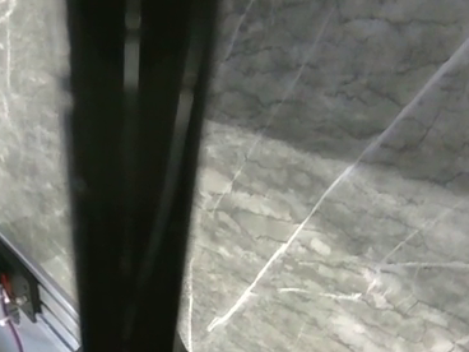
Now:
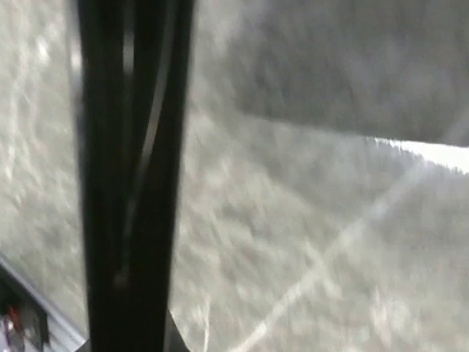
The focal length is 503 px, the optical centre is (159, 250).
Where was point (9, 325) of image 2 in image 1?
[3, 293]
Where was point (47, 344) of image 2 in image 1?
[40, 314]
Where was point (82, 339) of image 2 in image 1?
[72, 312]
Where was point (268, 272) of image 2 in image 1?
[251, 230]
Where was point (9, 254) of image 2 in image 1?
[0, 220]
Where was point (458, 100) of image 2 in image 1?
[467, 5]
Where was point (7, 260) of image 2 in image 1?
out of view
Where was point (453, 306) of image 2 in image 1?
[457, 265]
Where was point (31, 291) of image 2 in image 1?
[21, 257]
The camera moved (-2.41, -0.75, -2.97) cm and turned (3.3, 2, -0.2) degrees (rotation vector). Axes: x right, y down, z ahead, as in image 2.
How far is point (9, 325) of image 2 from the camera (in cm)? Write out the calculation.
Match in image 1: (3, 293)
Lens distortion: small
Corrected for the turn = (3, 293) rotated by (-3.3, -2, 0.2) degrees = (-18, 322)
Shift in x = -18 − 9 = -27 px
Pixels from centre = -18 − 159 = -177 px
Depth = (focal length × move right − pixels from centre × move ahead) / shift = (503 × (-2.41) − (-177) × (-2.97)) / (-27) = (-1212.23 − 525.69) / (-27) = -1737.92 / (-27) = 64.4 cm
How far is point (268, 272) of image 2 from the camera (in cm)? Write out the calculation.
Match in image 1: (251, 230)
Lens distortion: small
Corrected for the turn = (251, 230) rotated by (-3.3, -2, 0.2) degrees = (233, 259)
Shift in x = 233 − 268 = -35 px
Pixels from centre = 233 − 159 = 74 px
Depth = (focal length × move right − pixels from centre × move ahead) / shift = (503 × (-2.41) − 74 × (-2.97)) / (-35) = (-1212.23 − (-219.78)) / (-35) = -992.45 / (-35) = 28.4 cm
